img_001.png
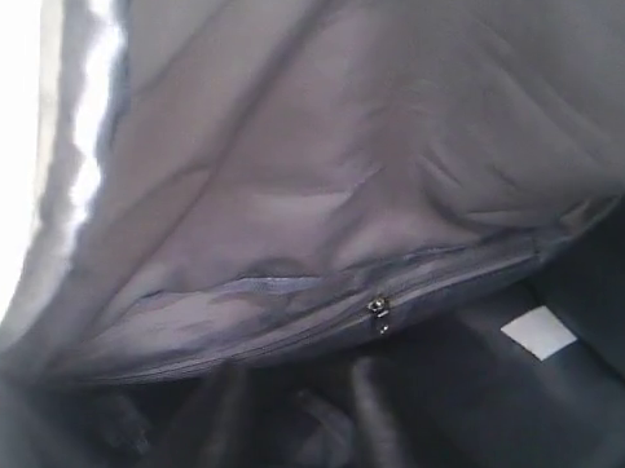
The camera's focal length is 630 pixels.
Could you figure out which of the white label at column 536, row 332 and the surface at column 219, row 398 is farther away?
Of the white label at column 536, row 332 and the surface at column 219, row 398, the one sitting further away is the white label at column 536, row 332.

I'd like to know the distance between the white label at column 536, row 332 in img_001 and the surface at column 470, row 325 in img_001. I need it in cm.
From the white label at column 536, row 332 in img_001 to the surface at column 470, row 325 in img_001 it is 3.5 centimeters.

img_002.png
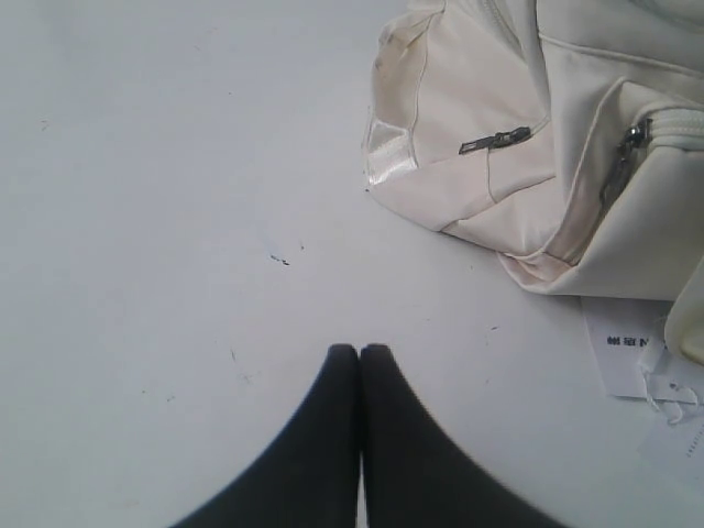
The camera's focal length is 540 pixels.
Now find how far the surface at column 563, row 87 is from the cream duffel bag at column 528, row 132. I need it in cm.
The straight-line distance between the cream duffel bag at column 528, row 132 and the surface at column 563, row 87 is 8.4 centimeters.

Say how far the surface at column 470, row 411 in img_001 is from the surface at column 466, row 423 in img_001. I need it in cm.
In the real scene, the surface at column 470, row 411 in img_001 and the surface at column 466, row 423 in img_001 are separated by 0.7 centimeters, point to point.

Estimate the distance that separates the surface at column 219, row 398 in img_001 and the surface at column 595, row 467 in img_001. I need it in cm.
The distance of the surface at column 219, row 398 in img_001 from the surface at column 595, row 467 in img_001 is about 26.4 centimeters.

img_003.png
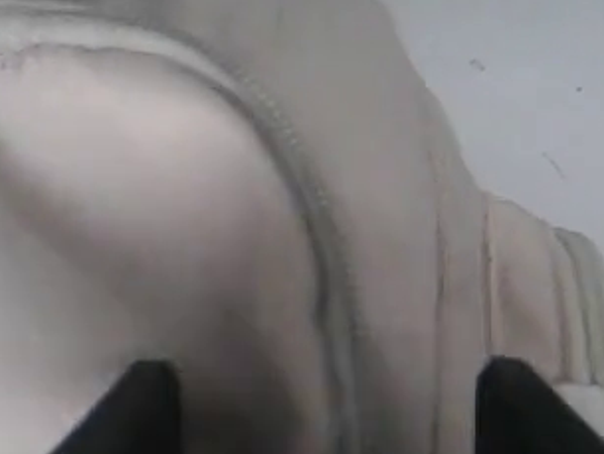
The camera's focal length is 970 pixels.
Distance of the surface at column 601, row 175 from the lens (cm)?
From the viewpoint of this photo, the surface at column 601, row 175 is 35.3 centimeters away.

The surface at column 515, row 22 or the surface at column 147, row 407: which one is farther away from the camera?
Of the surface at column 515, row 22 and the surface at column 147, row 407, the more remote from the camera is the surface at column 515, row 22.

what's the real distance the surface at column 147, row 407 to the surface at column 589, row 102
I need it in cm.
From the surface at column 147, row 407 to the surface at column 589, row 102 it is 31.5 centimeters.

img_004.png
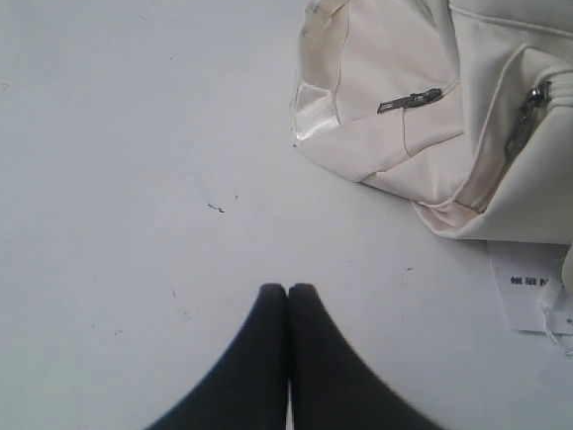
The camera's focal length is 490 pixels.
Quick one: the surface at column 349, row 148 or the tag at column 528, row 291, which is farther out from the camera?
Between the surface at column 349, row 148 and the tag at column 528, row 291, the one that lies farther from the camera is the surface at column 349, row 148.

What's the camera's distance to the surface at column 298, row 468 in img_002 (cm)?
The estimated depth of the surface at column 298, row 468 in img_002 from the camera is 7.1 centimeters.

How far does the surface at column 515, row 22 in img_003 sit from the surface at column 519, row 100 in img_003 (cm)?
Measured point to point, the surface at column 519, row 100 in img_003 and the surface at column 515, row 22 in img_003 are 5.4 centimeters apart.

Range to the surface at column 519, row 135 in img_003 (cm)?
The distance between the camera and the surface at column 519, row 135 in img_003 comes out to 37.4 centimeters.

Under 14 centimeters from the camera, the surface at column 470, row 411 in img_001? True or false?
False

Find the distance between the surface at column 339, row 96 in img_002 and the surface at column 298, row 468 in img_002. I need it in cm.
The vector from the surface at column 339, row 96 in img_002 to the surface at column 298, row 468 in img_002 has a length of 43.1 centimeters.

